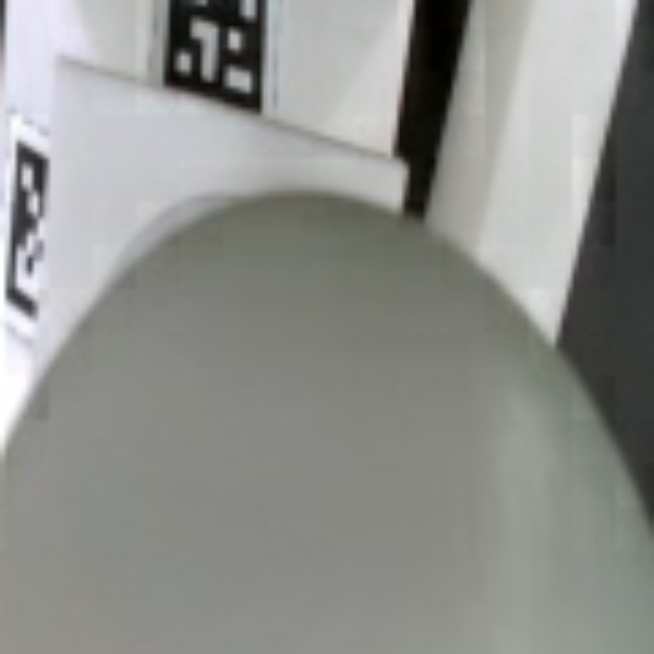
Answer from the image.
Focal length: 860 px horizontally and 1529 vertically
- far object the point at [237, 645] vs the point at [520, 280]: the point at [520, 280]
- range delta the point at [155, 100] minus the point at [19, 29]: -3.9 centimeters
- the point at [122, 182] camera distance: 12.9 centimeters
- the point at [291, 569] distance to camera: 7.6 centimeters
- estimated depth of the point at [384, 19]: 17.8 centimeters
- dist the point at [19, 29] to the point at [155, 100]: 5.5 centimeters
